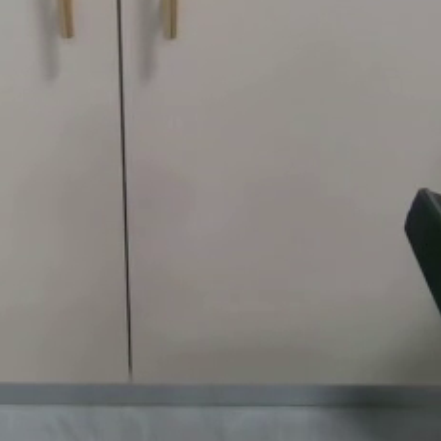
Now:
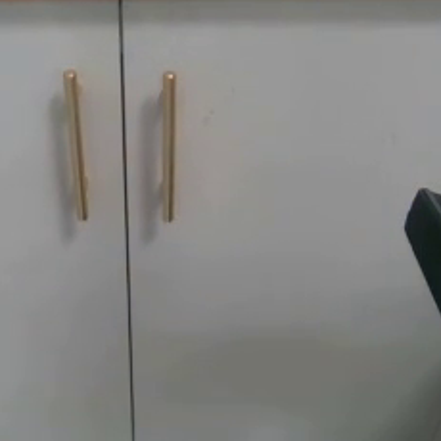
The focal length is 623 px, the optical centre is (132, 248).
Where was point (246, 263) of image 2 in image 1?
[261, 110]
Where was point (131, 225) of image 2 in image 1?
[125, 56]
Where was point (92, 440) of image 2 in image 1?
[83, 354]
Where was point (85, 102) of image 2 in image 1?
out of view
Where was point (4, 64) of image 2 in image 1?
out of view
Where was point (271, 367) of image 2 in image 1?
[288, 254]
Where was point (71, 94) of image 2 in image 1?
out of view
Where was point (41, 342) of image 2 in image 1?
[22, 221]
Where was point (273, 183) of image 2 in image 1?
out of view
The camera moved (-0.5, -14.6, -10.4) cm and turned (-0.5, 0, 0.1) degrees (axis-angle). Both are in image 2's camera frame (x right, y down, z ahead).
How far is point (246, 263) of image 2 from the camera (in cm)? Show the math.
Match in image 1: (261, 110)
Lens distortion: small
With the camera's turn undone = (261, 110) rotated by (0.5, 0, -0.1) degrees = (261, 104)
Parallax in y = 104 − 263 = -159 px
Pixels from centre = 104 − 248 = -144 px
Depth = (focal length × move down − pixels from centre × move ahead) / parallax = (623 × (-14.6) − (-144) × (-10.4)) / (-159) = (-9095.8 − 1497.6) / (-159) = -10593.4 / (-159) = 66.6 cm
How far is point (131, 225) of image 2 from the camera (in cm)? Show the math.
Match in image 1: (125, 56)
Lens distortion: small
With the camera's turn undone = (125, 56) rotated by (0.5, 0, -0.1) degrees = (125, 50)
Parallax in y = 50 − 225 = -175 px
Pixels from centre = 50 − 248 = -198 px
Depth = (focal length × move down − pixels from centre × move ahead) / parallax = (623 × (-14.6) − (-198) × (-10.4)) / (-175) = (-9095.8 − 2059.2) / (-175) = -11155 / (-175) = 63.7 cm
